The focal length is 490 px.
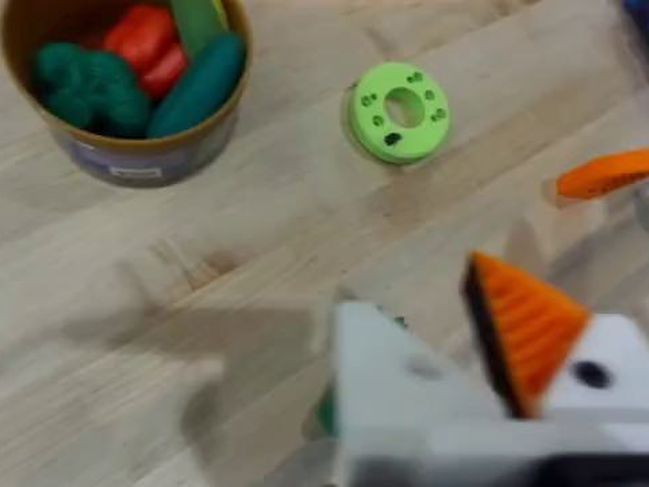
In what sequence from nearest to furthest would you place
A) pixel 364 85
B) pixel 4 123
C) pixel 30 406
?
pixel 30 406 → pixel 4 123 → pixel 364 85

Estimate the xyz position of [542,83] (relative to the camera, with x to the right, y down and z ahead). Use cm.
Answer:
(22.0, -16.1, 49.2)

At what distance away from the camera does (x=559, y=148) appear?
479 millimetres

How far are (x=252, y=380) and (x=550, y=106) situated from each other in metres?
0.39

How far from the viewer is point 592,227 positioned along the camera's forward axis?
468mm

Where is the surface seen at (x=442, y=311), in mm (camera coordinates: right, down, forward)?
(99, 57, 409)

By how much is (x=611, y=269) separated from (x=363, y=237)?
0.25 m

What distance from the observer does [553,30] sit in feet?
1.68

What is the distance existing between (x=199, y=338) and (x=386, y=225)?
6.87 inches

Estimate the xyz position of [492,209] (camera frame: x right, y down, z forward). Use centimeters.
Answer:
(15.3, -3.1, 44.4)

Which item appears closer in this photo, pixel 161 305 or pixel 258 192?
pixel 161 305

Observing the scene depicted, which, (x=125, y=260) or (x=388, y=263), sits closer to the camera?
(x=125, y=260)

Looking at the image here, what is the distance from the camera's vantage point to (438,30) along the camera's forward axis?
1.554 ft

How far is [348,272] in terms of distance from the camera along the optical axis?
1.298ft

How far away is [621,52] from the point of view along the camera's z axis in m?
0.53

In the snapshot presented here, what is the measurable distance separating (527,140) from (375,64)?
0.16m

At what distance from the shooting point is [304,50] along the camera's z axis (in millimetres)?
432

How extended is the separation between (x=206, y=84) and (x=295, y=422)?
24.0cm

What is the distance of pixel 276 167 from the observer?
0.40 meters

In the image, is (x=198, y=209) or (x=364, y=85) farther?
(x=364, y=85)

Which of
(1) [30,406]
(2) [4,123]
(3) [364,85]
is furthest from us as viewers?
(3) [364,85]

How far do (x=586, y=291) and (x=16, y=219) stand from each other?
1.542ft

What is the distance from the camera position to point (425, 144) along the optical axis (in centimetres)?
41.7
